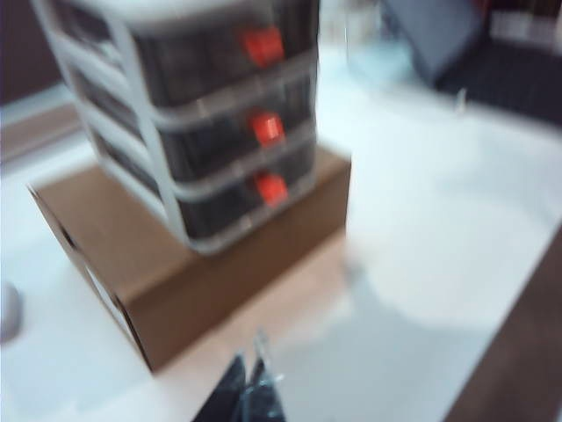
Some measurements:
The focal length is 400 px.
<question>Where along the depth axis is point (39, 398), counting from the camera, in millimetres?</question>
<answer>About 295mm</answer>
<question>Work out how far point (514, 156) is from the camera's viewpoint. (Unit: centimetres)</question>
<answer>About 51.3cm</answer>
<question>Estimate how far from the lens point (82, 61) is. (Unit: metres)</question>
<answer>About 0.258m</answer>
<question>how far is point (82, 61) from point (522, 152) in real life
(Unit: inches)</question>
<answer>About 19.9in</answer>
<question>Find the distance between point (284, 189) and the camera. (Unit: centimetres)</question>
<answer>About 30.5cm</answer>
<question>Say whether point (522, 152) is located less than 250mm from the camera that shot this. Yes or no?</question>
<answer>No</answer>
